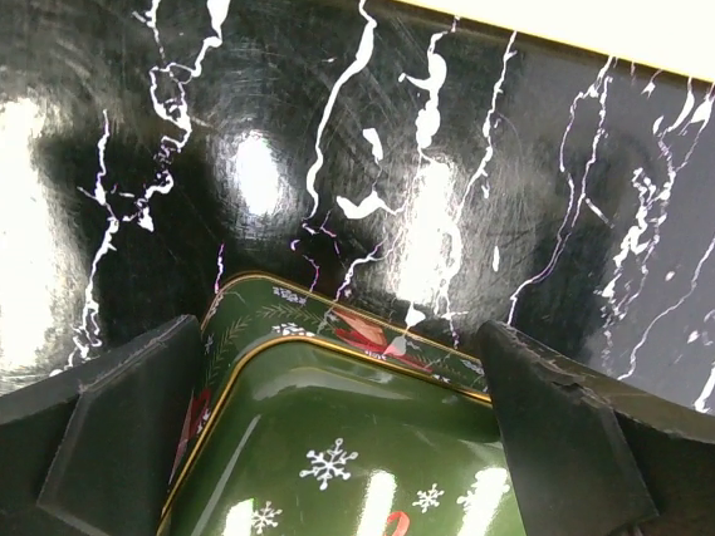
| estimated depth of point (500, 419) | 5.1 inches |
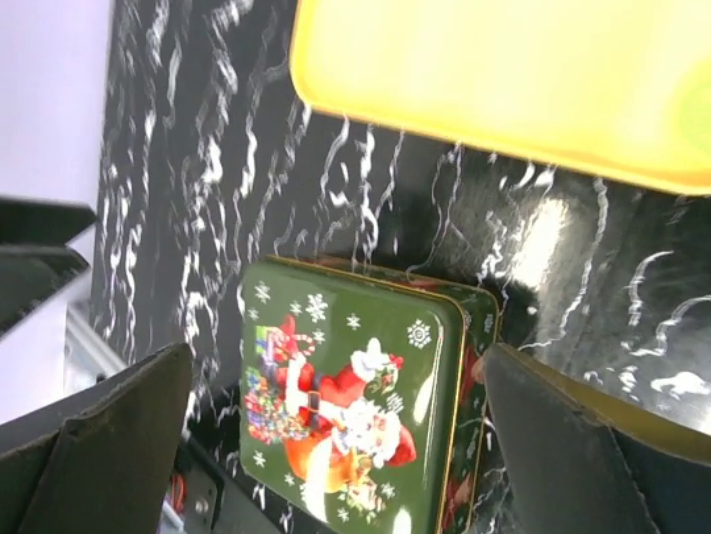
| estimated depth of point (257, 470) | 14.8 inches |
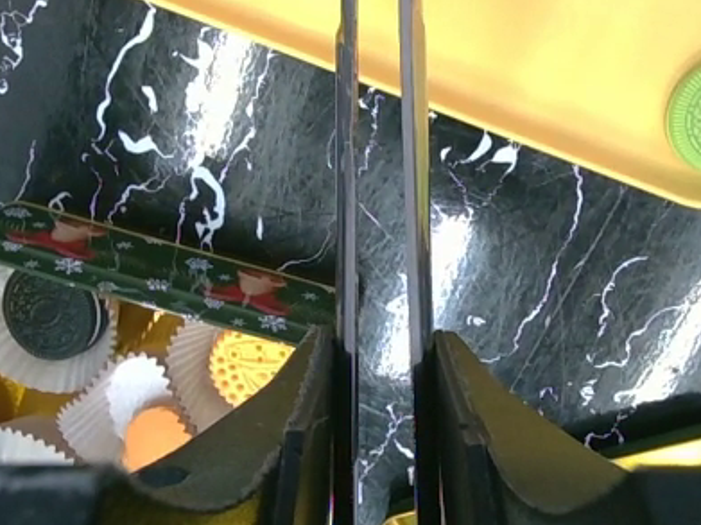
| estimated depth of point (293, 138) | 11.3 inches |
